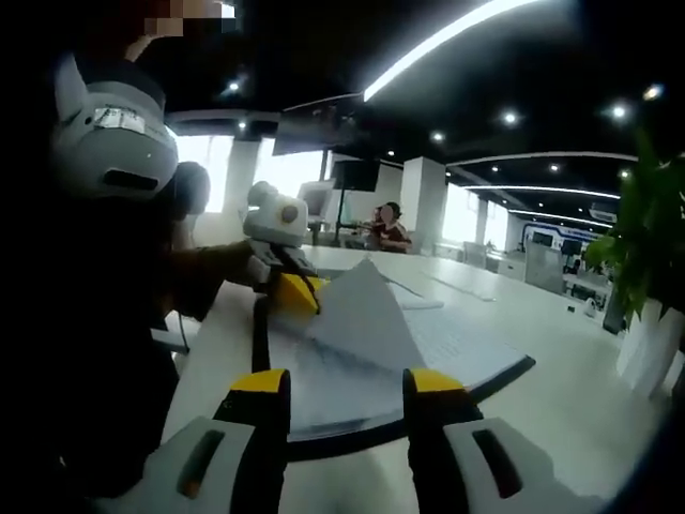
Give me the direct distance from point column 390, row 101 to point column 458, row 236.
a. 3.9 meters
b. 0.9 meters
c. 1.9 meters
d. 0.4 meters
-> a
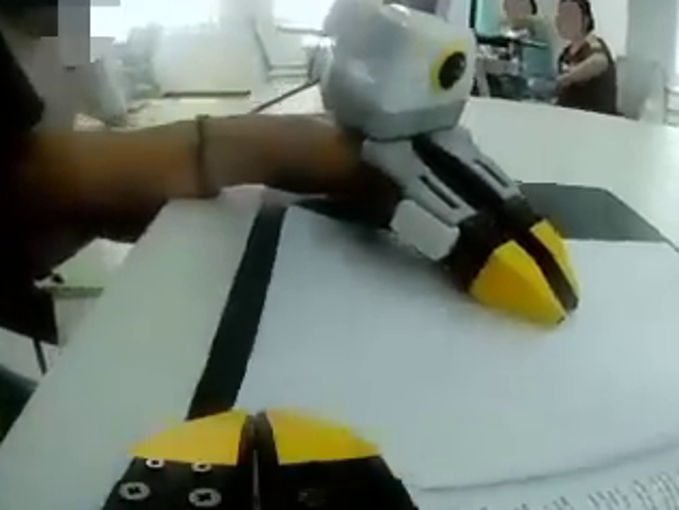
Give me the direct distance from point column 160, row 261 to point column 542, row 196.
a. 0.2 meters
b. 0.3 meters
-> b
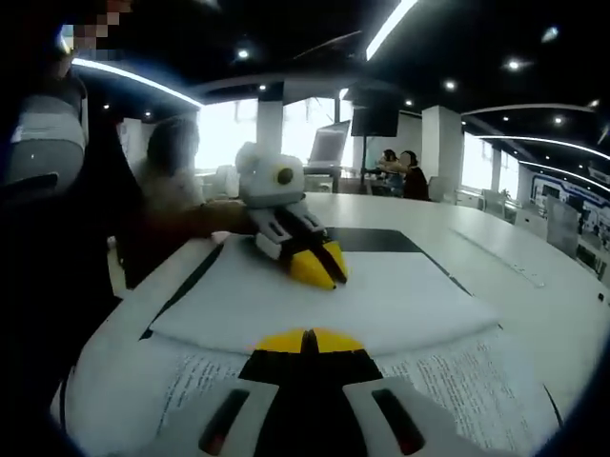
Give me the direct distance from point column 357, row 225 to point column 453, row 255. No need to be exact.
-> 0.2 meters
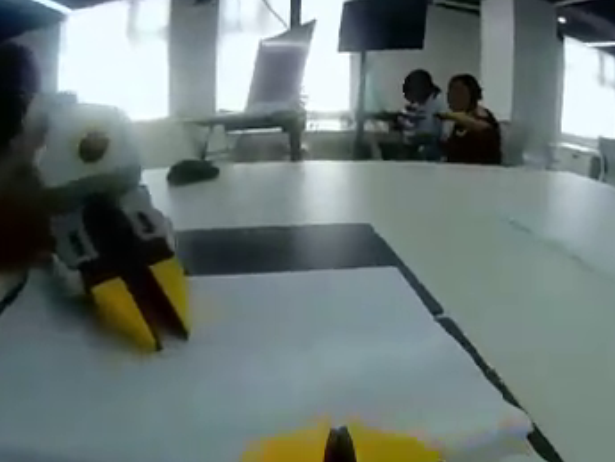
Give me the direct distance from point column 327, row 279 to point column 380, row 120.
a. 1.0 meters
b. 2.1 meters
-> b
